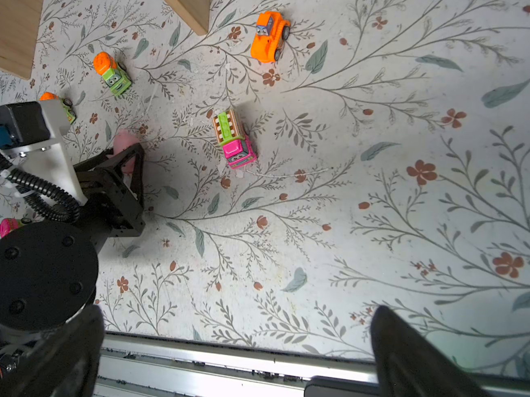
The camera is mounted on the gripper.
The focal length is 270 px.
Question: How far does the TCP still need to travel forward to reach the level of the orange vehicle at [271, 34]?
Answer: 23.6 cm.

Question: How do I reposition the tool tip sideways and up or down so it's aimed at the orange vehicle at [271, 34]?
Answer: 3.8 cm right, 7.3 cm up.

